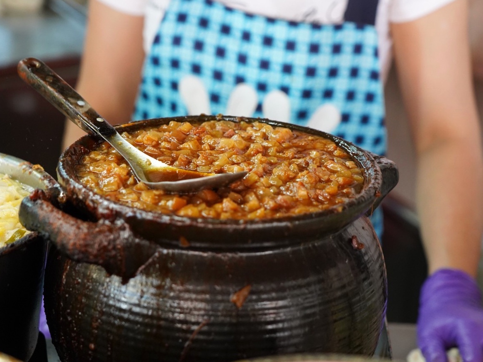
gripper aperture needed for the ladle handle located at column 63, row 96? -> 2.2cm.
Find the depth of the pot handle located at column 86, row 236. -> 63.1cm.
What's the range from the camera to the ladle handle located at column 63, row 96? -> 74.9cm.
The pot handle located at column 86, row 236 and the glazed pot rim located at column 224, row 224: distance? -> 10.3cm.
